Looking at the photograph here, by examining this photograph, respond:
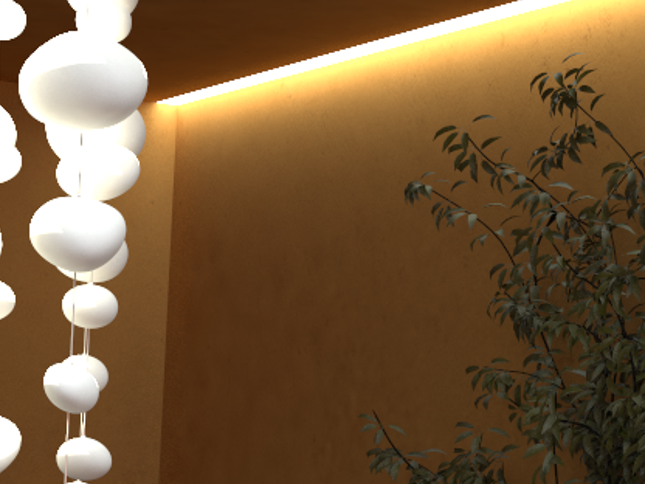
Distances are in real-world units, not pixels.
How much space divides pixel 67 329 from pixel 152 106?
127cm

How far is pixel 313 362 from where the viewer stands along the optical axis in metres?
6.09

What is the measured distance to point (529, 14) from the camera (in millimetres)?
5105

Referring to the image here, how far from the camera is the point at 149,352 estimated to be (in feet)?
23.8

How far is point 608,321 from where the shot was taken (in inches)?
173

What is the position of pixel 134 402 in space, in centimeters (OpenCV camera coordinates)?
(-100, 85, 719)

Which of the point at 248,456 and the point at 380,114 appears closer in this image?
the point at 380,114

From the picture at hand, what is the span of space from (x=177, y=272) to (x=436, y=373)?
2.27 m

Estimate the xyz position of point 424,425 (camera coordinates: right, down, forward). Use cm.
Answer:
(40, 72, 539)

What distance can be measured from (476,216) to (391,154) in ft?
3.06

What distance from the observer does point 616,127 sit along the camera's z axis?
4690mm

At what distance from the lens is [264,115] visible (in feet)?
21.7

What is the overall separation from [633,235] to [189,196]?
3.12 meters

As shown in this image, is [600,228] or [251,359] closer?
[600,228]

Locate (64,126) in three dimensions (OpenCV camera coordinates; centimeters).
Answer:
(-31, -14, 167)

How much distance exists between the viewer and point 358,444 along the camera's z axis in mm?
5748

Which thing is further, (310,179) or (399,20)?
(310,179)

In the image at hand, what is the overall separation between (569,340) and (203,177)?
123 inches

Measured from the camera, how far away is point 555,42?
498 centimetres

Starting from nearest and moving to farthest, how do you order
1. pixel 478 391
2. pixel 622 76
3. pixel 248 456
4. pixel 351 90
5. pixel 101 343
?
pixel 622 76
pixel 478 391
pixel 351 90
pixel 248 456
pixel 101 343

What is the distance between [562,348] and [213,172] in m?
2.69

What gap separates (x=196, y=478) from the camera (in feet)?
22.7

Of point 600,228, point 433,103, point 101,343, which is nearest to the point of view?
point 600,228
